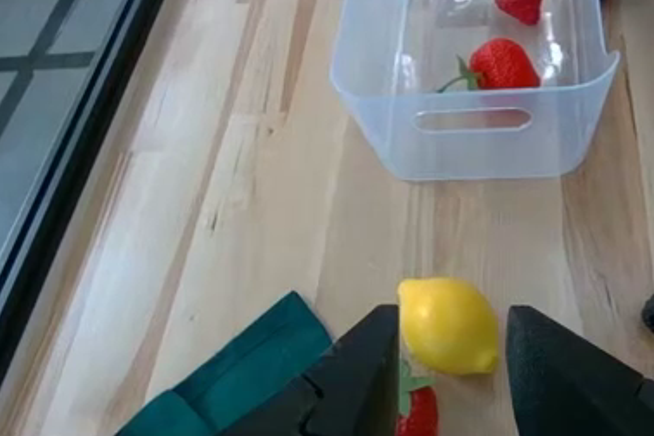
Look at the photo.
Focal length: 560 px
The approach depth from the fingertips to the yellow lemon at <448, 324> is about 0.134 meters.
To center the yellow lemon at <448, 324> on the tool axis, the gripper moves 0.006 meters right and 0.072 meters down.
